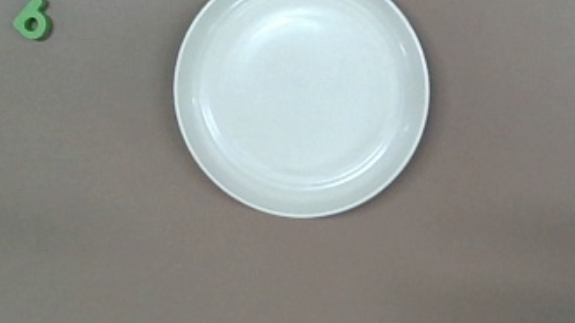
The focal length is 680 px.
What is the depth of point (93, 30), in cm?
54.7
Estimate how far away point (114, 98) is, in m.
0.56
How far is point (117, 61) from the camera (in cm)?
55.1
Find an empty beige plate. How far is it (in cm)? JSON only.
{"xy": [301, 91], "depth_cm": 54.6}
